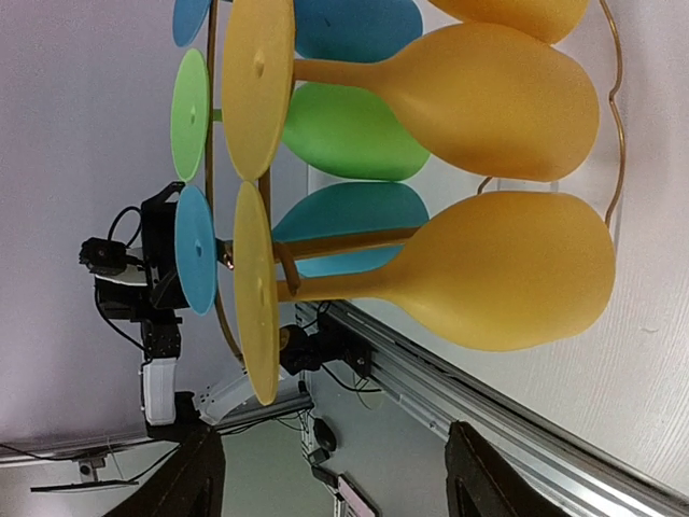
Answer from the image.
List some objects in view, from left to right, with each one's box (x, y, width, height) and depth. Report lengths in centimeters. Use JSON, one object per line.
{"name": "orange plastic wine glass", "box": [221, 0, 74, 181], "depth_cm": 9.8}
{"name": "blue plastic wine glass", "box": [272, 182, 156, 95], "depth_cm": 24.6}
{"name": "orange plastic wine glass", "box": [278, 192, 337, 159], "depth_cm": 12.8}
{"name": "orange plastic wine glass", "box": [294, 23, 305, 159], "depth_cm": 12.7}
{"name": "blue plastic wine glass", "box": [294, 0, 129, 62], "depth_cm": 21.2}
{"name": "black computer mouse", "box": [313, 418, 24, 34], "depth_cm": 85.7}

